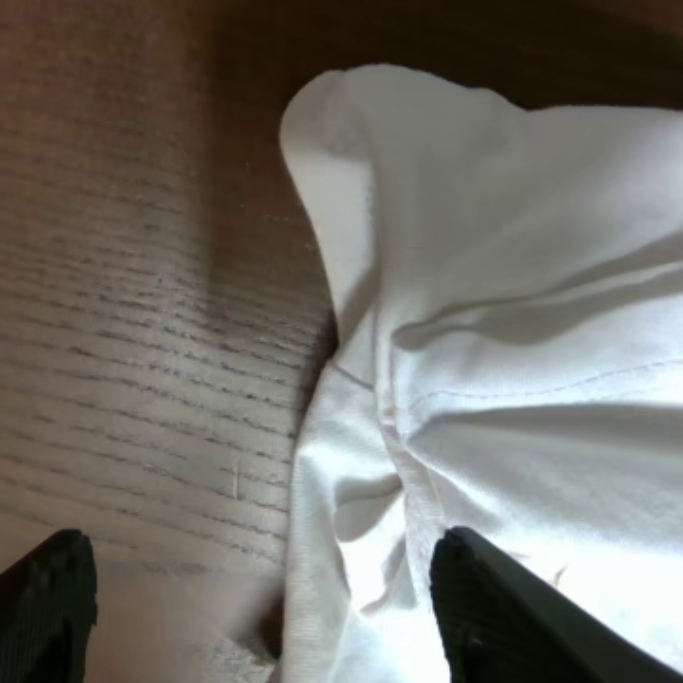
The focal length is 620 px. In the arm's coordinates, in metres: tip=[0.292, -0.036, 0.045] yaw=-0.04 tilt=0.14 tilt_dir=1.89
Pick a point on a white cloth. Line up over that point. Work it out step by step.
White cloth: at (590, 397)
Spot straight below the gripper: (273, 407)
Gap right in the picture ≈ 0.071 m
Gap up in the picture ≈ 0.008 m
Picture right, in the arm's axes = (cos(yaw), sin(yaw)) = (cos(-0.04), sin(-0.04)) = (0.999, -0.040)
Picture up, in the arm's axes = (-sin(yaw), cos(yaw)) = (0.040, 0.999)
Move = gap right · picture right + gap up · picture up = 0.071 · (0.999, -0.040) + 0.008 · (0.040, 0.999) = (0.071, 0.005) m
Target = tip + move = (0.292, -0.036) + (0.071, 0.005) = (0.363, -0.031) m
Length of the move = √(0.071² + 0.005²) = 0.071 m
Lined up to begin with (within 0.02 m)? 0.071 ≥ 0.02, so no
